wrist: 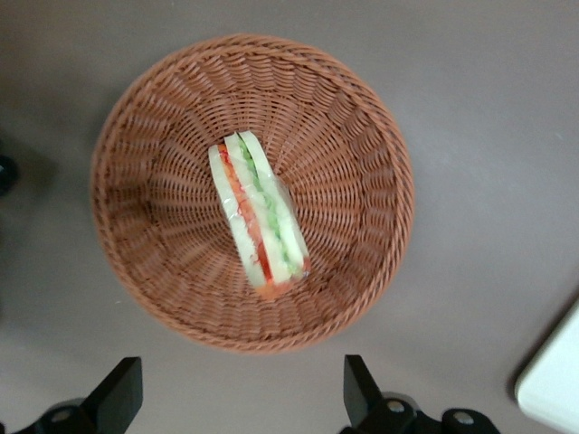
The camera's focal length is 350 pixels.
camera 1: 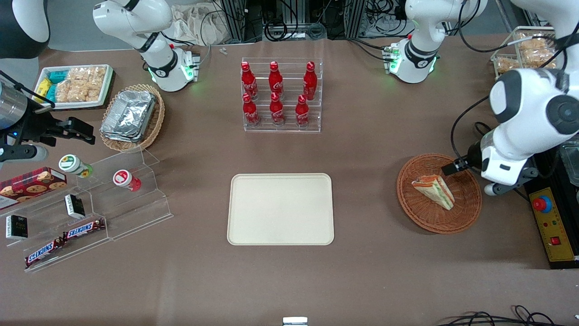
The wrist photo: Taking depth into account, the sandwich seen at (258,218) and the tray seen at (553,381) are 40.9 centimetres apart.
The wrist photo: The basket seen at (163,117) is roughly 28.9 centimetres across.
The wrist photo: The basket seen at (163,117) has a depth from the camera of 32.3 centimetres.
